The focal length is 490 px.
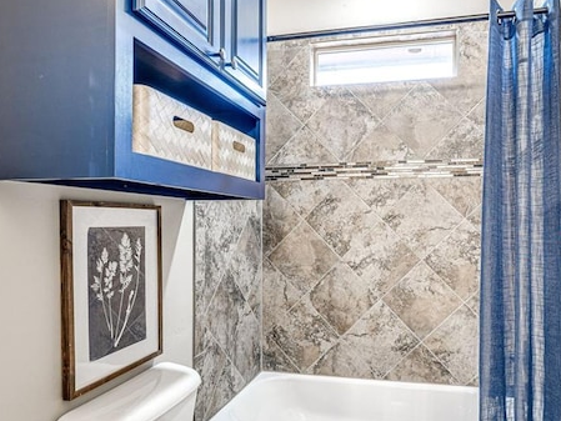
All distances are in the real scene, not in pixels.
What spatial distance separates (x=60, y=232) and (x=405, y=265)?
6.34ft

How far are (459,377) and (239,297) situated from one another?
129 cm

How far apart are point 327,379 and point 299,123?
1515mm

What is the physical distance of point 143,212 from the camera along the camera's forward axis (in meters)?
1.69

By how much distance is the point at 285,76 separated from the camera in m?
2.96

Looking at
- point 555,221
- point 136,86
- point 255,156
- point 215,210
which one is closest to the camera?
point 136,86

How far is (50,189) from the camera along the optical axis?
4.23 feet

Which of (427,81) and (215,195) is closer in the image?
(215,195)

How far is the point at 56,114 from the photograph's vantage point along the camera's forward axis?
1.05m

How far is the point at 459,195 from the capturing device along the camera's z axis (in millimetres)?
2657

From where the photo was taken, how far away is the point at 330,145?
2.87m

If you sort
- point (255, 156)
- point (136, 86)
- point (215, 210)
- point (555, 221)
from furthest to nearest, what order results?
point (215, 210)
point (255, 156)
point (555, 221)
point (136, 86)

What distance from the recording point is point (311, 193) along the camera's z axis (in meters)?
2.90

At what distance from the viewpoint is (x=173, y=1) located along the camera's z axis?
46.7 inches

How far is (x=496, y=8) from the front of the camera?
1644 mm

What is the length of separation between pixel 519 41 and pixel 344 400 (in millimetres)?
2051

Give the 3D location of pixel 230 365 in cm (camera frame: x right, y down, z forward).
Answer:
(-25, 79, 249)

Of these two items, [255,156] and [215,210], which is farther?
[215,210]

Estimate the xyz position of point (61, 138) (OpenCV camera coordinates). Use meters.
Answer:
(-0.46, -0.15, 1.05)

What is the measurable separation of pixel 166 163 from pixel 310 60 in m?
1.93

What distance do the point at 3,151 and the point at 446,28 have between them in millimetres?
2390

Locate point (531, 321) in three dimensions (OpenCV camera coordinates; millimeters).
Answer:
(810, 359, 1553)

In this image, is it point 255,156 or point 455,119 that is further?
point 455,119
